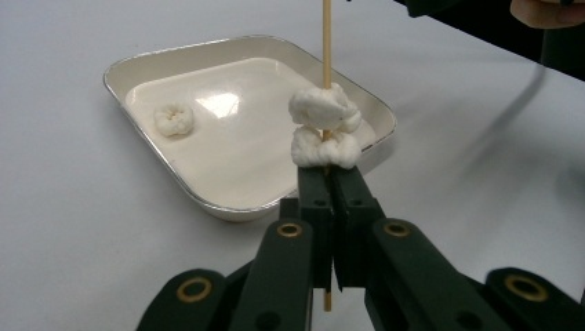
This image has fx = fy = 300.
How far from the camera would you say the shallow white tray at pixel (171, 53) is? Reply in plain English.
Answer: From where the picture was taken, the shallow white tray at pixel (171, 53) is about 215 mm away.
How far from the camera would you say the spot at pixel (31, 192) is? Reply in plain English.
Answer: From where the picture was taken, the spot at pixel (31, 192) is about 138 mm away.
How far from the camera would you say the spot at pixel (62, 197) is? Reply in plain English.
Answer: From where the picture was taken, the spot at pixel (62, 197) is about 139 mm away.
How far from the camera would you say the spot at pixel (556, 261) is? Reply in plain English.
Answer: From where the picture was taken, the spot at pixel (556, 261) is about 164 mm away.
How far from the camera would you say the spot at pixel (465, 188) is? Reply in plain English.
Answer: From where the picture was taken, the spot at pixel (465, 188) is about 194 mm away.
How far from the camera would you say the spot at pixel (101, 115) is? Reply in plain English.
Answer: From where the picture was taken, the spot at pixel (101, 115) is about 183 mm away.
